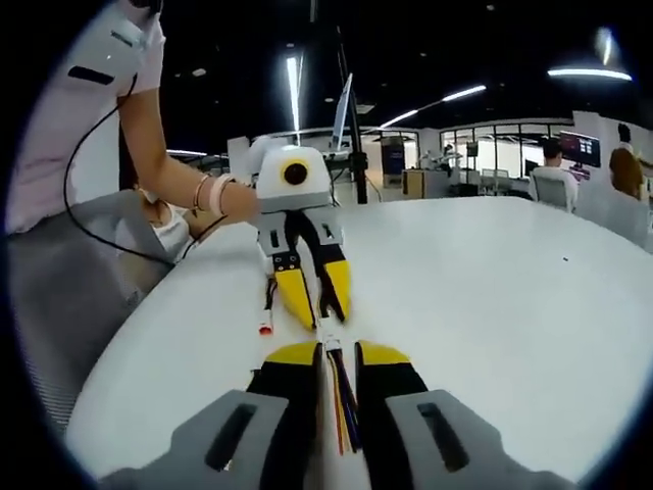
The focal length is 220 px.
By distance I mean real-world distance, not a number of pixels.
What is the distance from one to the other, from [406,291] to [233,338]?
157 mm

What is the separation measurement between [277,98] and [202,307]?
453.6cm

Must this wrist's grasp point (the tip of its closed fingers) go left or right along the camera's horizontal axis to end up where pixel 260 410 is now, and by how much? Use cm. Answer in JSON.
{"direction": "left", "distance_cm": 3.4}

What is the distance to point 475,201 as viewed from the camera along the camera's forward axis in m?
0.601

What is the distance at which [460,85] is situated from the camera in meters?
2.709

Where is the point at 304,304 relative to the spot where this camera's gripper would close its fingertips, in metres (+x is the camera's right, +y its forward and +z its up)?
(-0.033, 0.026, 0.014)

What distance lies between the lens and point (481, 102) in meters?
3.261

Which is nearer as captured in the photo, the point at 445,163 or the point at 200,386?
the point at 200,386

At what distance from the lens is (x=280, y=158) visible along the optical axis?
0.191 metres

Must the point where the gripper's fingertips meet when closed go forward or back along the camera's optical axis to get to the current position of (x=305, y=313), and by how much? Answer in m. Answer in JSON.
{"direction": "forward", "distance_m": 0.023}

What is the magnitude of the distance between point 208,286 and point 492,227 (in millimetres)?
492

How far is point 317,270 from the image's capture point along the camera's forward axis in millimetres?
186

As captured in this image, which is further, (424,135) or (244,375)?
(424,135)

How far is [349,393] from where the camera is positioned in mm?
95

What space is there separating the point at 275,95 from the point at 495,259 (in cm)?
445.7

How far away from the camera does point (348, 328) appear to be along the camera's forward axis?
0.153 meters

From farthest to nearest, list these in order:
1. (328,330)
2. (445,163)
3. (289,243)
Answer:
(445,163)
(289,243)
(328,330)

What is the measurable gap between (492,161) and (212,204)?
6.220 metres

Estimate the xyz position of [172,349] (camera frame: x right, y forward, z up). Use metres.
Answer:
(-0.134, 0.127, -0.085)

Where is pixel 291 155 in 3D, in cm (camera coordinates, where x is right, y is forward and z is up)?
(-4.1, 19.1, 8.9)

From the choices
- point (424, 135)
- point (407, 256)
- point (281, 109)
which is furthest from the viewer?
point (424, 135)

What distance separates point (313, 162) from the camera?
19.9 cm

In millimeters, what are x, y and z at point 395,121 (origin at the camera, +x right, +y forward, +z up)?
(1652, 4912, 3388)

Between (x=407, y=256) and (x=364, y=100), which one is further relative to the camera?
(x=364, y=100)

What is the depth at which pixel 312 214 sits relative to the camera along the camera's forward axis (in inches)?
8.61

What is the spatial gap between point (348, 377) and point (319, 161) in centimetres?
18.7

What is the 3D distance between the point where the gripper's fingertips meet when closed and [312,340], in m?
0.033
